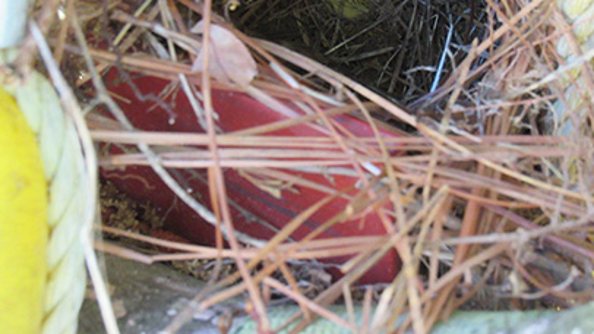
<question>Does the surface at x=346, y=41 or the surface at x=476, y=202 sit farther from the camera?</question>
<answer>surface at x=346, y=41</answer>
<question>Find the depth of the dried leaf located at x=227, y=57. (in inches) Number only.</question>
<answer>11.1</answer>
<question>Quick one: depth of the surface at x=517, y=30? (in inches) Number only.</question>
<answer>11.2</answer>
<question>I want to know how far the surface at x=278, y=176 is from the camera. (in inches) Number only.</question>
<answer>10.6</answer>
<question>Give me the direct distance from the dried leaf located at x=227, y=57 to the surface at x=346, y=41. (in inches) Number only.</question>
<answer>5.2</answer>
